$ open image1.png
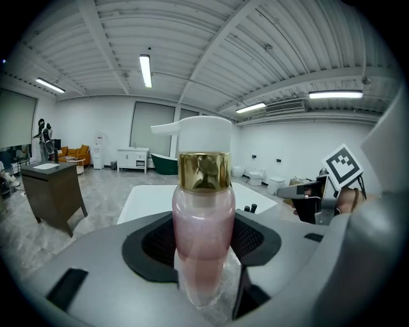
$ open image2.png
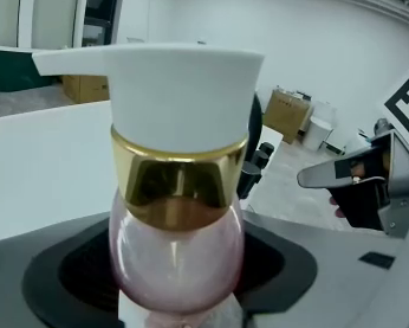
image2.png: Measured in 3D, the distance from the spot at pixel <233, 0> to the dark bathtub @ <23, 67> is 3.90 metres.
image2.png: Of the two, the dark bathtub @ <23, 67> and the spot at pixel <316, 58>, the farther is the spot at pixel <316, 58>.
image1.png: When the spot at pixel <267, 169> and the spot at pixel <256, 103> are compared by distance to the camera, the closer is the spot at pixel <256, 103>.
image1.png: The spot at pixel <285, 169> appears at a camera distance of 2.68 metres.
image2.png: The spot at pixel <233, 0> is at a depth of 2.66 metres.
